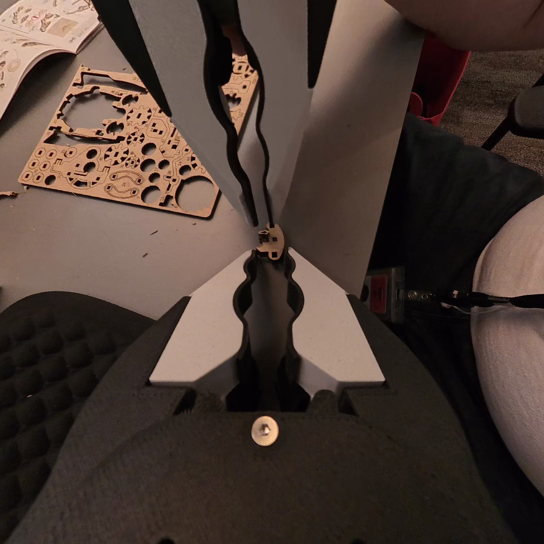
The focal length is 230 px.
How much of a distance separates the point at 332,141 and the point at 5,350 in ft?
0.843

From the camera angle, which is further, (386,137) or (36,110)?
(36,110)

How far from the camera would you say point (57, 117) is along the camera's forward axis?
210 millimetres

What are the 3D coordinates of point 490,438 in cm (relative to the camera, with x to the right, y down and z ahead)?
(20.4, 15.5, 21.3)

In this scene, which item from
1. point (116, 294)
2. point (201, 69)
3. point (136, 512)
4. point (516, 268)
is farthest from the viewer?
point (516, 268)

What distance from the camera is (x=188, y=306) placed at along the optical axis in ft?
0.295

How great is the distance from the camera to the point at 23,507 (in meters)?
0.111

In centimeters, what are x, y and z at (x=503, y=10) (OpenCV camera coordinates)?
(18.3, -20.6, 18.0)

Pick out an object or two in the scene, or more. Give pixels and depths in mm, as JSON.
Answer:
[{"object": "open instruction booklet", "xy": [38, 32], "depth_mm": 253}, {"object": "flat wooden sheet", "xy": [118, 153], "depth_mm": 193}, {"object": "grey table", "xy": [88, 250], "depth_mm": 171}]

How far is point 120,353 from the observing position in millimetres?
128

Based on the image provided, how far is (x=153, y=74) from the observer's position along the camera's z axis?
0.093 metres

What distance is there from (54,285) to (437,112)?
1.092m

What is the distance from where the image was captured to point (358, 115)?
0.180 meters

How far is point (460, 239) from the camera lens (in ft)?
0.890

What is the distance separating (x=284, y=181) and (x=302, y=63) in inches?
1.79

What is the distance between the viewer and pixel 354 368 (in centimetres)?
6.7

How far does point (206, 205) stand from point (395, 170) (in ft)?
0.862

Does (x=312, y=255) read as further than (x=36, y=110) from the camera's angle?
No
